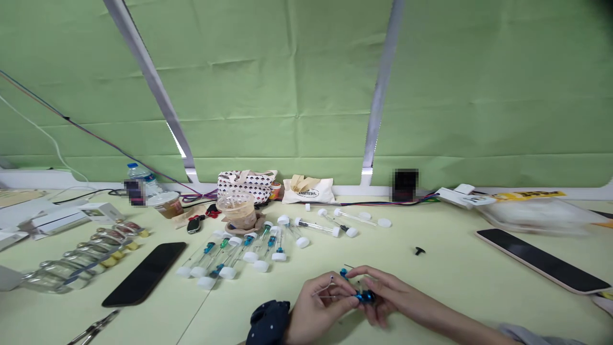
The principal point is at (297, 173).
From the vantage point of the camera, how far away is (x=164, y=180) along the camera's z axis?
753 mm

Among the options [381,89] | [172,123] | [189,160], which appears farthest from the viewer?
[189,160]

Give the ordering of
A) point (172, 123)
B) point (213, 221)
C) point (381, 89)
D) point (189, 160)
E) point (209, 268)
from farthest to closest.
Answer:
point (189, 160), point (172, 123), point (213, 221), point (381, 89), point (209, 268)

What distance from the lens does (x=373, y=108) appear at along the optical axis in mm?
500

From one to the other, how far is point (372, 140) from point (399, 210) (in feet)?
1.124

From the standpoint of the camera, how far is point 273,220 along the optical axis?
502 mm

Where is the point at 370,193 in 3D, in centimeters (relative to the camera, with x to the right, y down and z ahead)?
(28.9, 10.5, 60.4)

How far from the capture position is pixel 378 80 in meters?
0.447

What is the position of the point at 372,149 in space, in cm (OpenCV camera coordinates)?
(28.4, -12.1, 58.3)

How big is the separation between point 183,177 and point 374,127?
0.854 metres

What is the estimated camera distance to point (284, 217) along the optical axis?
1.520 ft

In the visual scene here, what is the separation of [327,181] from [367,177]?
0.157m

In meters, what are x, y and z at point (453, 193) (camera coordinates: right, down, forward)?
(0.518, 0.091, 0.508)

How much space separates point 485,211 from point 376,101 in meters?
0.569

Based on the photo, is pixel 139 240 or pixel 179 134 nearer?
pixel 139 240

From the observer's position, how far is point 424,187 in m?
0.555

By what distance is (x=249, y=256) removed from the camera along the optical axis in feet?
1.215

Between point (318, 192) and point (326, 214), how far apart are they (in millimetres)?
109

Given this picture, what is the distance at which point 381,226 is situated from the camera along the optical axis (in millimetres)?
465

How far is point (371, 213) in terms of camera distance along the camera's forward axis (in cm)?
51.6

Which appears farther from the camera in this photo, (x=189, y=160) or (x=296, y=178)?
(x=189, y=160)

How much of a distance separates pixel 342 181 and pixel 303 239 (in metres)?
0.319

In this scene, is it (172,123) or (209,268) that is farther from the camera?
(172,123)
